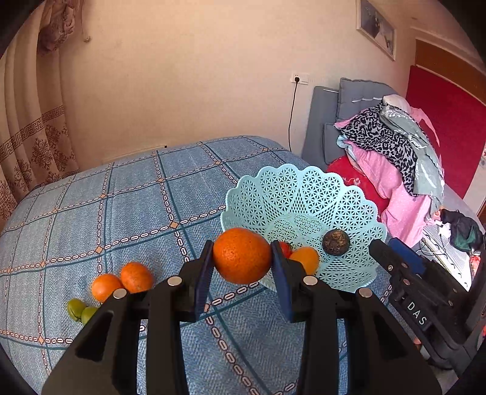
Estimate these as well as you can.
1. How much is the width of the orange located at (x=242, y=254)? Measure in centimetres.
3.4 centimetres
2. How far into the scene is the orange located at (x=242, y=254), counting from the camera? Measure in centimetres.
10.1 centimetres
3. Where along the depth axis is the red tomato, counting from the camera? Measure in centimetres.
21.6 centimetres
